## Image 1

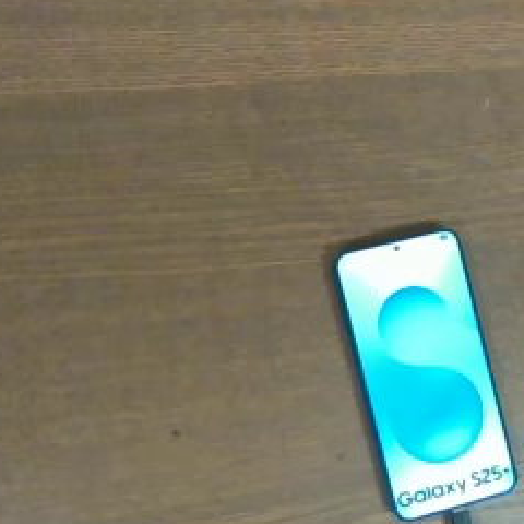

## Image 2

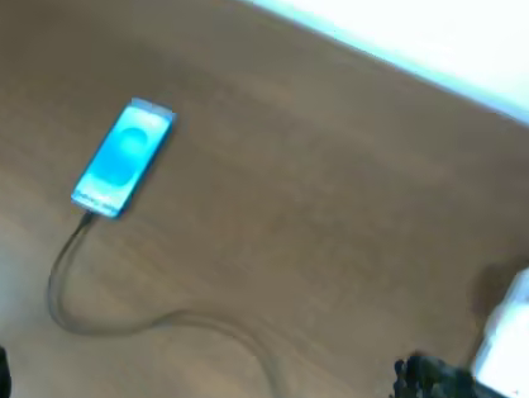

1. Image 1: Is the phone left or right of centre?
Right
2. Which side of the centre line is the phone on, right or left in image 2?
Left
